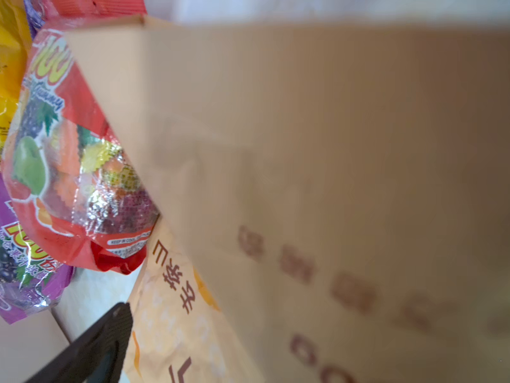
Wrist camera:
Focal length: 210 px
Cutting the print down the middle and keeping only the left piece, would you still have most of the purple packet located at (18, 277)? Answer: yes
If you stood where the camera is, facing the same way, which way, left or right, would you turn your head to look straight at the purple packet located at (18, 277)? Answer: left
